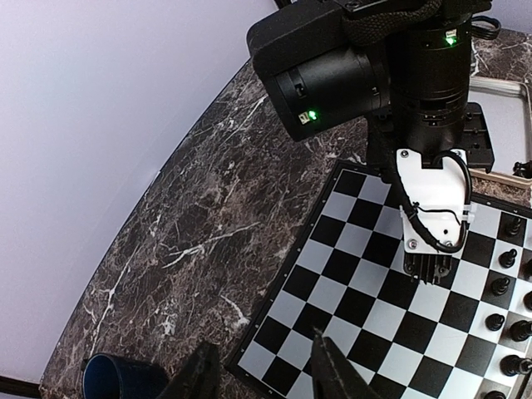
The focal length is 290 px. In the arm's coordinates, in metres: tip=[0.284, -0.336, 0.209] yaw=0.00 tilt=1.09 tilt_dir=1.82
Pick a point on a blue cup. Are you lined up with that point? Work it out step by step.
Blue cup: pixel (111, 377)
Where the gripper would land if it went straight down: (349, 360)
Gap right in the picture ≈ -0.305 m
Gap up in the picture ≈ -0.032 m
Picture right, in the arm's axes = (cos(yaw), sin(yaw)) = (cos(0.00), sin(0.00)) = (1.000, 0.000)
Picture up, in the arm's axes = (-sin(yaw), cos(yaw)) = (0.000, 1.000)
Move = gap right × picture right + gap up × picture up = -0.305 × (1.000, 0.000) + (-0.032) × (0.000, 1.000) = (-0.305, -0.032) m
New position = tip + move = (0.284, -0.336) + (-0.305, -0.032) = (-0.021, -0.368) m
Length of the move = √((-0.305)² + (-0.032)²) = 0.307 m
Lined up (within 0.02 m)? 0.307 ≥ 0.02, so no
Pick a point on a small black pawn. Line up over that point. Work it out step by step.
Small black pawn: pixel (495, 320)
Where the gripper would land if it went straight down: (349, 360)
Gap right in the picture ≈ 0.139 m
Gap up in the picture ≈ 0.005 m
Picture right, in the arm's axes = (cos(yaw), sin(yaw)) = (cos(0.00), sin(0.00)) = (1.000, 0.000)
Picture up, in the arm's axes = (-sin(yaw), cos(yaw)) = (0.000, 1.000)
Move = gap right × picture right + gap up × picture up = 0.139 × (1.000, 0.000) + 0.005 × (0.000, 1.000) = (0.139, 0.005) m
New position = tip + move = (0.284, -0.336) + (0.139, 0.005) = (0.423, -0.331) m
Length of the move = √(0.139² + 0.005²) = 0.139 m
Lined up already (within 0.02 m)? 0.139 ≥ 0.02, so no
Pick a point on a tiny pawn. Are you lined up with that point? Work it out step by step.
Tiny pawn: pixel (499, 286)
Where the gripper would land if it went straight down: (349, 360)
Gap right in the picture ≈ 0.151 m
Gap up in the picture ≈ 0.033 m
Picture right, in the arm's axes = (cos(yaw), sin(yaw)) = (cos(0.00), sin(0.00)) = (1.000, 0.000)
Picture up, in the arm's axes = (-sin(yaw), cos(yaw)) = (0.000, 1.000)
Move = gap right × picture right + gap up × picture up = 0.151 × (1.000, 0.000) + 0.033 × (0.000, 1.000) = (0.151, 0.033) m
New position = tip + move = (0.284, -0.336) + (0.151, 0.033) = (0.435, -0.303) m
Length of the move = √(0.151² + 0.033²) = 0.155 m
Lined up (within 0.02 m)? 0.155 ≥ 0.02, so no
